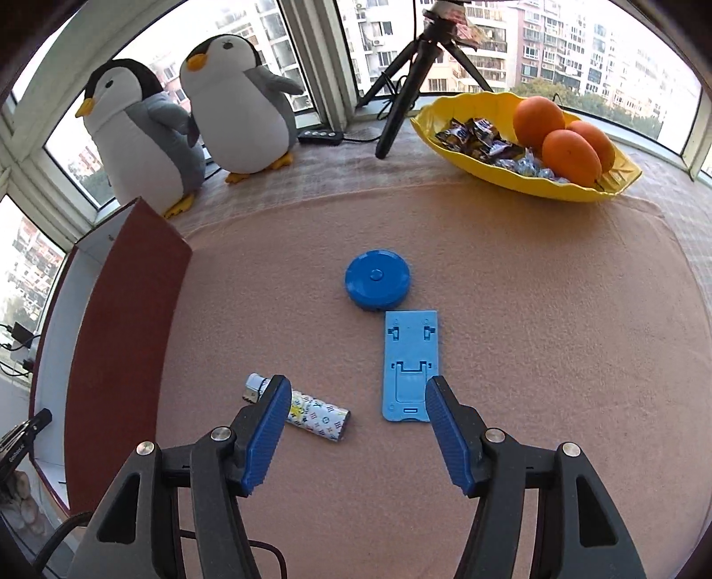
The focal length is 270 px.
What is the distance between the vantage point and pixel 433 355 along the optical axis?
0.179 metres

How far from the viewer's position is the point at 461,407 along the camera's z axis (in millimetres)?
87

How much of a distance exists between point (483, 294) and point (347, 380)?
121 mm

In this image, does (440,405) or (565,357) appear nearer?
(440,405)

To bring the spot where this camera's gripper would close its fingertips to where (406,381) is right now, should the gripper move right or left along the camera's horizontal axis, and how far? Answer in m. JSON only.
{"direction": "right", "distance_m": 0.032}

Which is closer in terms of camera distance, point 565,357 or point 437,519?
point 437,519

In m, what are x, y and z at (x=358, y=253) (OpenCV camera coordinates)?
(0.001, -0.048, 0.234)

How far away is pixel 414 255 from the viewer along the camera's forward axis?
223mm

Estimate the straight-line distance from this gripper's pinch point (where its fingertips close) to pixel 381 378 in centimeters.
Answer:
5.9

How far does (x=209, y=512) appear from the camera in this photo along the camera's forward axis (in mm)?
43

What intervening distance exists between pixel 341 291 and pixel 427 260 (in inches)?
2.95

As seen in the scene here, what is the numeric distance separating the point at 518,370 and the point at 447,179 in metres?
0.204

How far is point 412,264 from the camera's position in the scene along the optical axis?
8.63 inches

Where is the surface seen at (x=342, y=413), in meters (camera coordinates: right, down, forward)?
(-0.009, 0.068, 0.169)

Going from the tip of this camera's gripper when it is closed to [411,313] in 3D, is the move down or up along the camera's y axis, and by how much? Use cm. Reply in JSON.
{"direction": "up", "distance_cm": 3.4}

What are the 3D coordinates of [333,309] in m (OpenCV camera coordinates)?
(-0.018, 0.000, 0.215)

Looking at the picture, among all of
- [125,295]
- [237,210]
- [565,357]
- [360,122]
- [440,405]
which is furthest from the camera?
[360,122]

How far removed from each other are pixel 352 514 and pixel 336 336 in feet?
0.429

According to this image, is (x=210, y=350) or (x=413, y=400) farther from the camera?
(x=210, y=350)

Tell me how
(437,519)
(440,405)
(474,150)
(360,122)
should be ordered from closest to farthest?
(440,405) → (437,519) → (474,150) → (360,122)

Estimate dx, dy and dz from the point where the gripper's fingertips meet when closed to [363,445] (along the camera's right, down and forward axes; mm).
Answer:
(4, 54, 37)

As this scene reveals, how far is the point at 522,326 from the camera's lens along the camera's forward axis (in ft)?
0.586

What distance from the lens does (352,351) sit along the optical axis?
19.7cm

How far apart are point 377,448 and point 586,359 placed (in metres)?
0.172

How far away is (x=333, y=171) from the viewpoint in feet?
0.975

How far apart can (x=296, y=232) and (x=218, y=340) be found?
0.417 ft

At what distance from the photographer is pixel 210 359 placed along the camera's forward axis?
0.216 metres
